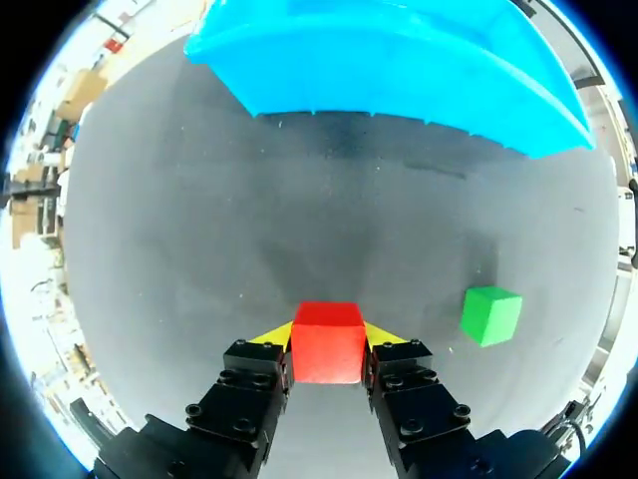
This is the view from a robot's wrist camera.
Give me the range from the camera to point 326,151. approx. 108 millimeters
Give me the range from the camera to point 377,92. approx. 82 millimeters
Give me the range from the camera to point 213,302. approx. 119 millimeters
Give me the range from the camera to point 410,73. approx. 61 millimeters
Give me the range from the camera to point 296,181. approx. 111 millimeters
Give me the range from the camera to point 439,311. approx. 117 millimeters
